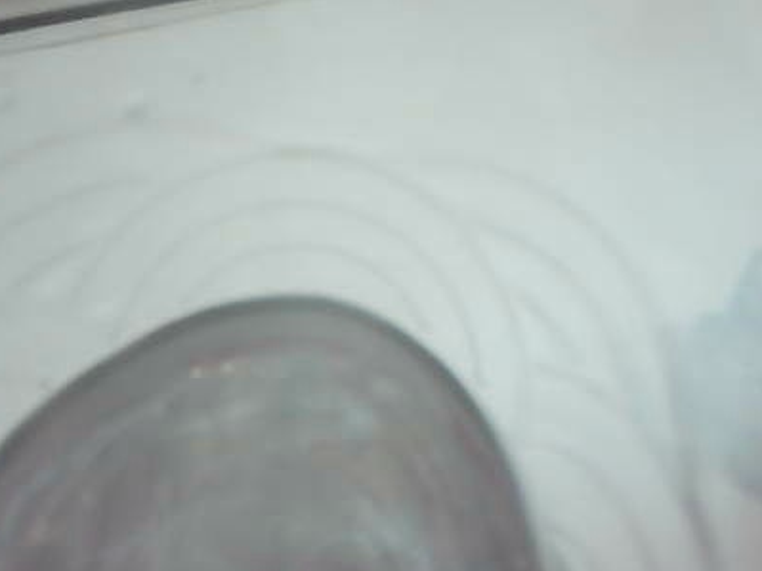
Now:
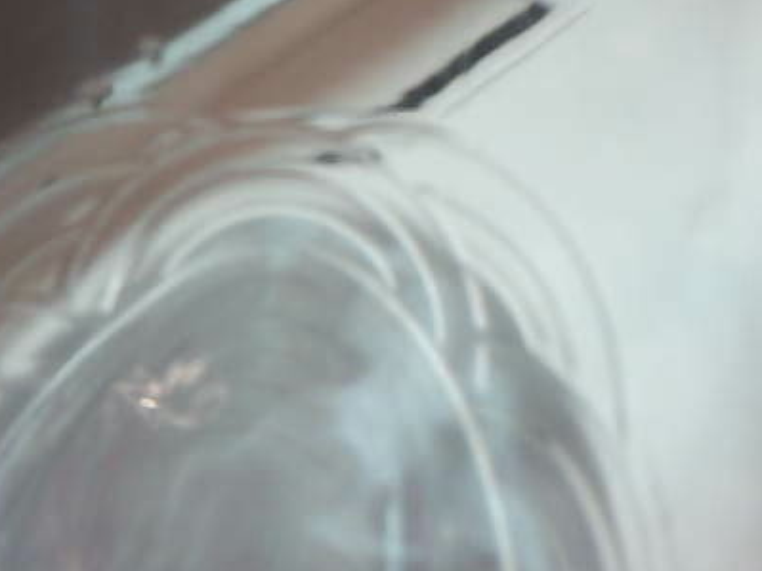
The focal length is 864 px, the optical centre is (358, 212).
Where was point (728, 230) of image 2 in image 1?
[615, 112]
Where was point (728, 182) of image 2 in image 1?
[626, 84]
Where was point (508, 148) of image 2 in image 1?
[462, 14]
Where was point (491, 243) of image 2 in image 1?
[428, 69]
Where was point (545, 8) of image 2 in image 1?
out of view
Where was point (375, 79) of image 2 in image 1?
out of view
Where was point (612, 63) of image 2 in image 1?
out of view
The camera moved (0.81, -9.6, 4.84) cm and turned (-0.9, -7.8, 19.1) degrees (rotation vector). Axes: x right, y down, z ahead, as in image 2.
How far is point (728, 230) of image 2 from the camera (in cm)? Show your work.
Match in image 1: (615, 112)
Lens distortion: small
With the camera's turn undone = (615, 112) rotated by (0.9, 7.8, -19.1) degrees = (695, -10)
Disparity in y = -10 - 230 = -240 px
Pixels from centre = -10 - 212 = -222 px
Depth = (focal length × move down - pixels from centre × move ahead) / disparity = (864 × (-9.6) - (-222) × 4.84) / (-240) = (-8294.4 - (-1074.48)) / (-240) = -7219.92 / (-240) = 30.1 cm
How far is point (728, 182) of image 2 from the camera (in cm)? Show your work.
Match in image 1: (626, 84)
Lens distortion: small
With the camera's turn undone = (626, 84) rotated by (0.9, 7.8, -19.1) degrees = (697, -42)
Disparity in y = -42 - 182 = -224 px
Pixels from centre = -42 - 212 = -254 px
Depth = (focal length × move down - pixels from centre × move ahead) / disparity = (864 × (-9.6) - (-254) × 4.84) / (-224) = (-8294.4 - (-1229.36)) / (-224) = -7065.04 / (-224) = 31.5 cm
